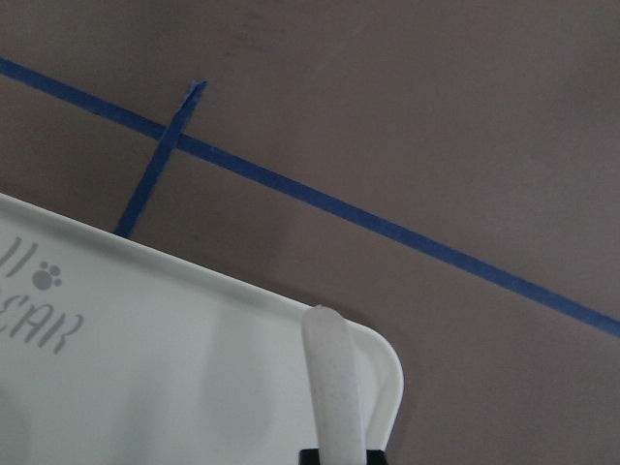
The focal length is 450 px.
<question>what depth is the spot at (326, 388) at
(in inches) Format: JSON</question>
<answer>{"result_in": 5.4}</answer>
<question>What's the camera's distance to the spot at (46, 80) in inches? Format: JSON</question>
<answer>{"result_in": 10.7}</answer>
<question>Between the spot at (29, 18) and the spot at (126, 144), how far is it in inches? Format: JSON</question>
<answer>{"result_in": 4.0}</answer>
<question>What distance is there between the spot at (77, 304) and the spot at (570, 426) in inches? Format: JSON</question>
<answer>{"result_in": 11.8}</answer>
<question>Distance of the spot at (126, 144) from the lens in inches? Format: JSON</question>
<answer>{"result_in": 10.7}</answer>
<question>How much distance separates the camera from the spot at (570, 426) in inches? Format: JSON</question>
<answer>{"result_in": 10.8}</answer>
